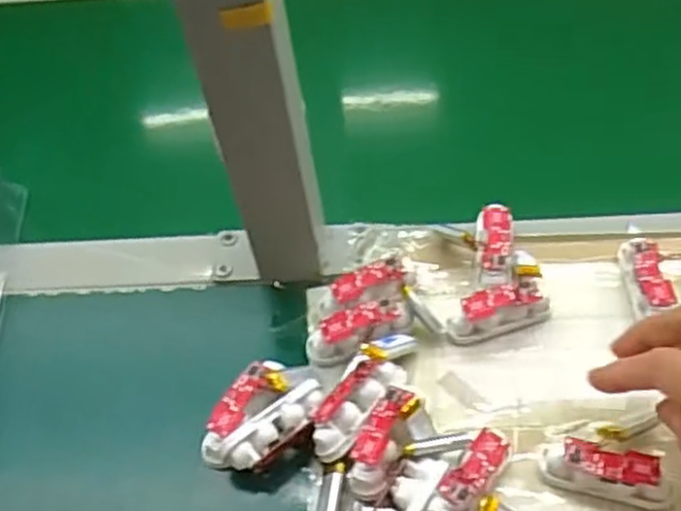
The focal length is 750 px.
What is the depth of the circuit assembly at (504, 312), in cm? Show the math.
Endpoints: (444, 332), (549, 299)
Actual size ≈ 6.2 cm
Size in the image = sqrt((549 - 444)^2 + (332 - 299)^2) = 110 px
Distance from the camera = focal length * actual size / size in the image = 750 * 6.2 / 110 = 42.3 cm
